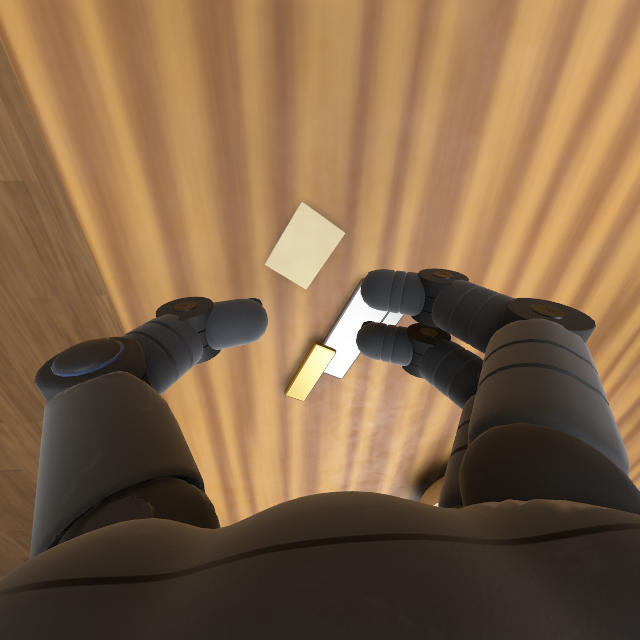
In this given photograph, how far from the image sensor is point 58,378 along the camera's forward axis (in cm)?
7.5

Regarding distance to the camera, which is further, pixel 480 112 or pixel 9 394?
pixel 9 394

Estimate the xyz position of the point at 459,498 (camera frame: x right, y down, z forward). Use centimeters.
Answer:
(3.6, 4.6, 6.7)

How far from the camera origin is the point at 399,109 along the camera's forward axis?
0.683 feet

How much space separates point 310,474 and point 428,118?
496 millimetres

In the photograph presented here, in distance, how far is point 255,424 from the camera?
1.228 ft

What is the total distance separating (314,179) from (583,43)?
22.2 centimetres

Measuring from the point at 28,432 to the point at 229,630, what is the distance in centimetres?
253.5

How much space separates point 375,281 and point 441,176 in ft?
0.58

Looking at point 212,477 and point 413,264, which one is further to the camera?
point 212,477

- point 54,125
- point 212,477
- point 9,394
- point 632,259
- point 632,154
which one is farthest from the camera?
point 9,394

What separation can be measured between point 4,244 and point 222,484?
1.47m

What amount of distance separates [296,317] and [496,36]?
0.910ft

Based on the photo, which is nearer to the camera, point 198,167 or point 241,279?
point 198,167

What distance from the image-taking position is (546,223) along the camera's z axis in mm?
260

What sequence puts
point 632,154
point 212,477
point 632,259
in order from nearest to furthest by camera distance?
point 632,154
point 632,259
point 212,477

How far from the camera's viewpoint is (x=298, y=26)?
0.18 m

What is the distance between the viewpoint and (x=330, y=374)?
32.7cm

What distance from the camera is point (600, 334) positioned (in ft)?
1.09

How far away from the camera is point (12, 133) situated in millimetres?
928

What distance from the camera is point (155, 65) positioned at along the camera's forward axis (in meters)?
0.19

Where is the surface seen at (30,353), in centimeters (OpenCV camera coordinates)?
(-151.8, 17.6, 136.5)

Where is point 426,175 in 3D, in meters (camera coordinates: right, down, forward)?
(0.095, -0.129, 0.232)
